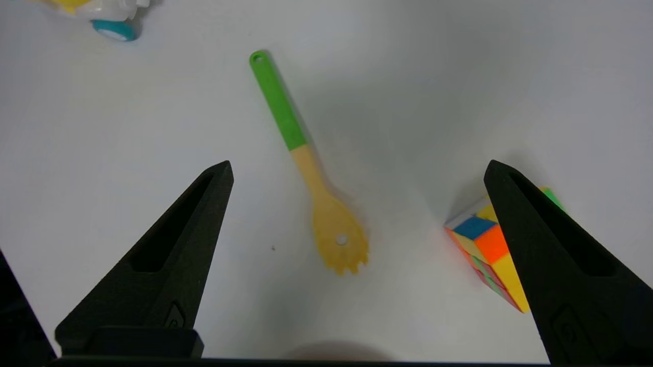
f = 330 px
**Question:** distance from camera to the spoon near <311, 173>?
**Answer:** Approximately 9.6 in.

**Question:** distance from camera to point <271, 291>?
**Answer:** Approximately 10.1 in.

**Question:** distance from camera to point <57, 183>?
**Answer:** Approximately 10.2 in.

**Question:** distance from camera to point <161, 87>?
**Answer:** Approximately 10.0 in.

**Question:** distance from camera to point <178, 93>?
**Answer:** Approximately 10.0 in.

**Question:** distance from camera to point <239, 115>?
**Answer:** Approximately 10.0 in.

